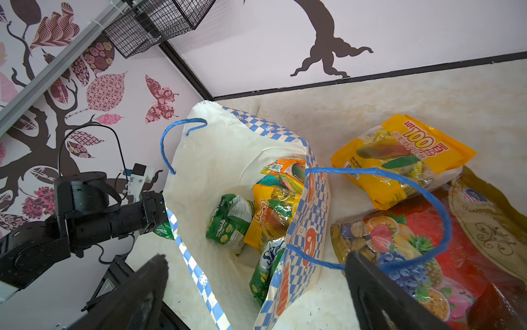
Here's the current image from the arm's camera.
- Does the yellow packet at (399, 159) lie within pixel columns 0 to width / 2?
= no
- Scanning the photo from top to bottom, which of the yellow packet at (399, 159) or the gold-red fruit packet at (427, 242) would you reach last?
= the gold-red fruit packet
